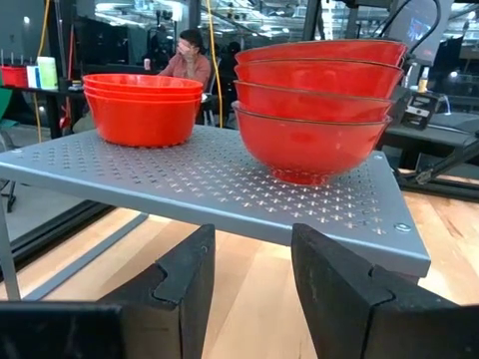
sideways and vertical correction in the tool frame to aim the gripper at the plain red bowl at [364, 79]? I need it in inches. To center the plain red bowl at [364, 79] on the tool axis, the gripper moves 2.9 in right and 1.9 in up.
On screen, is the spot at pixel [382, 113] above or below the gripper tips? In the image, the spot at pixel [382, 113] is above the gripper tips.
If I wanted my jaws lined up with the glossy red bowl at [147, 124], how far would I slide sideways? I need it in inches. For the glossy red bowl at [147, 124]: 3.5 in left.
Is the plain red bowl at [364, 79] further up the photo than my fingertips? Yes.
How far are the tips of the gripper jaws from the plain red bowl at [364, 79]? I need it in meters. The plain red bowl at [364, 79] is 0.141 m away.
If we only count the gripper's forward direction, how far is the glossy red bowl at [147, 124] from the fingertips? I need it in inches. Estimated 8.6 in.
